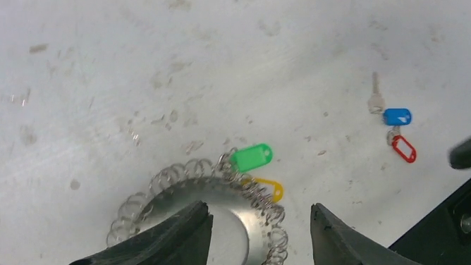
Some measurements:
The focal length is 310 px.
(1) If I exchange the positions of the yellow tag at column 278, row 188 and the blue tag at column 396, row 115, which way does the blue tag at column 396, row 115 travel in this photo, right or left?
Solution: Left
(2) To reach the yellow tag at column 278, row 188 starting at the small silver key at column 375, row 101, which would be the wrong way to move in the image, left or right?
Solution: Right
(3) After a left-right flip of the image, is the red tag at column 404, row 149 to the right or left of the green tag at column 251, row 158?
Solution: Left
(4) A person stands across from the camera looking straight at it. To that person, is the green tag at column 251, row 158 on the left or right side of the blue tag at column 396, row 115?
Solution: Right
